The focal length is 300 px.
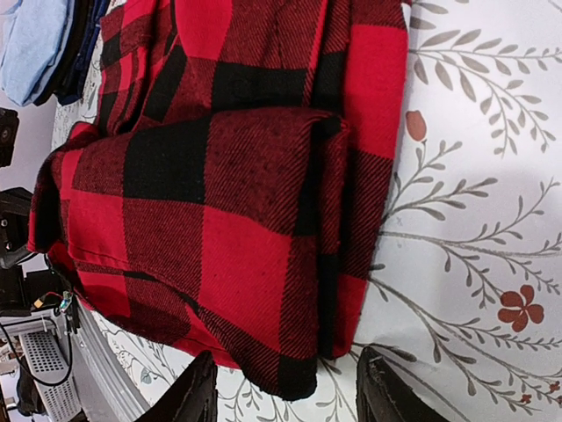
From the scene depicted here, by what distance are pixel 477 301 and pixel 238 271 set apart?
72mm

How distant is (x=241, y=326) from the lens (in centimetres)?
9.1

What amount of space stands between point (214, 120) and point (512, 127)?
0.087m

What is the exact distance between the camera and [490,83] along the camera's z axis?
2.57 inches

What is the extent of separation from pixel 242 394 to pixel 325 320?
3.37 inches

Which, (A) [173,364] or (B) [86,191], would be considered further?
(A) [173,364]

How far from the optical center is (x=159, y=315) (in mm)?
133

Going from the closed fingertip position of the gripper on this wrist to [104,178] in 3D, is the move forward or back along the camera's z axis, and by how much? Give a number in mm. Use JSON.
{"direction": "forward", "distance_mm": 19}

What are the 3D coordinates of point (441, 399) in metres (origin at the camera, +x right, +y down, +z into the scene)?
(0.053, 0.063, 0.076)

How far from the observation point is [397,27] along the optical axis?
0.231 feet

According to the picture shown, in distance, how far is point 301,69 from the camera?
83 mm

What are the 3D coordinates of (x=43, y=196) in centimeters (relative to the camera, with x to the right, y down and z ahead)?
(-14.3, -0.8, 14.0)

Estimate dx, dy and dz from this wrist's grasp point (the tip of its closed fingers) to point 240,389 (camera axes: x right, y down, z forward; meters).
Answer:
(-0.024, 0.042, 0.043)

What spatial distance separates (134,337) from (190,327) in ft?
0.438

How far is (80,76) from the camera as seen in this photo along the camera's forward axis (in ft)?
0.942

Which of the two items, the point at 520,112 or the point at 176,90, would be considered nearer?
the point at 520,112

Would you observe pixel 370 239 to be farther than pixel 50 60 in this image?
No

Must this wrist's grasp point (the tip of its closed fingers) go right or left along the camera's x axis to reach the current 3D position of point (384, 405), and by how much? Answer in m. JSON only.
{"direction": "right", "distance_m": 0.025}

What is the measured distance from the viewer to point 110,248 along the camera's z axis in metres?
0.120

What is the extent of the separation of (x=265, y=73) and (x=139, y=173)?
0.192 ft

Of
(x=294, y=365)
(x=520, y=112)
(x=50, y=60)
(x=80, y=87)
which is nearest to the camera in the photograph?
(x=520, y=112)

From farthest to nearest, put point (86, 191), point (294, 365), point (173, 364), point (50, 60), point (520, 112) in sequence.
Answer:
point (50, 60)
point (173, 364)
point (86, 191)
point (294, 365)
point (520, 112)

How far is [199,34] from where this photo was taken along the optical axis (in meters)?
0.098

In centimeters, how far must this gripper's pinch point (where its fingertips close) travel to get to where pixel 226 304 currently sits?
2.9

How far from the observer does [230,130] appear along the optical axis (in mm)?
83

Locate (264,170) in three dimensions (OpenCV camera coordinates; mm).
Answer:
(-5, -10, 77)

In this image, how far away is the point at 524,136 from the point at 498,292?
44mm
